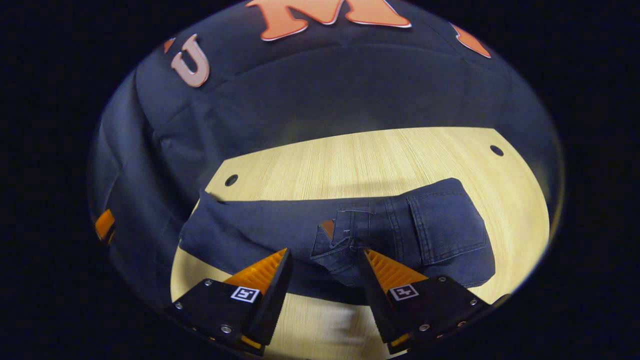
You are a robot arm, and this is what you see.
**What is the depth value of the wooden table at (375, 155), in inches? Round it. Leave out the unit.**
14

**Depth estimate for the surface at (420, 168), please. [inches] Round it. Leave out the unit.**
11

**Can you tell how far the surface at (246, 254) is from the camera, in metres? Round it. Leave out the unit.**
0.23

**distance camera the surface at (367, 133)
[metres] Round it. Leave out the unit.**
0.42

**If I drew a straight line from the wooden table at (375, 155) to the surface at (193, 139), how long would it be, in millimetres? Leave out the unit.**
740

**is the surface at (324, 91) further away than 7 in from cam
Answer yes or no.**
Yes.

